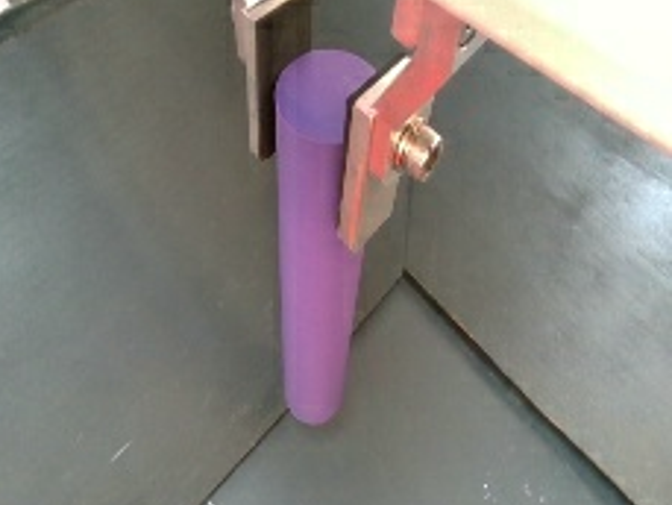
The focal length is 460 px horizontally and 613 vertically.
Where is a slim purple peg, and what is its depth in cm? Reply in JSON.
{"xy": [318, 274], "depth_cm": 17.3}
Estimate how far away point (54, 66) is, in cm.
21.9
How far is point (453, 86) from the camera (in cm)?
31.8
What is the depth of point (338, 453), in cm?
28.8
